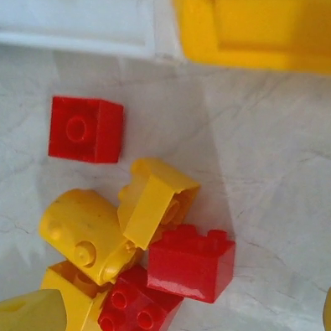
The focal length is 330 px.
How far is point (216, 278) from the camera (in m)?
0.134
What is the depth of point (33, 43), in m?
0.161
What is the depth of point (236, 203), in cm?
15.9
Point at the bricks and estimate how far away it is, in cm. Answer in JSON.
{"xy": [183, 264], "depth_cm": 13.8}
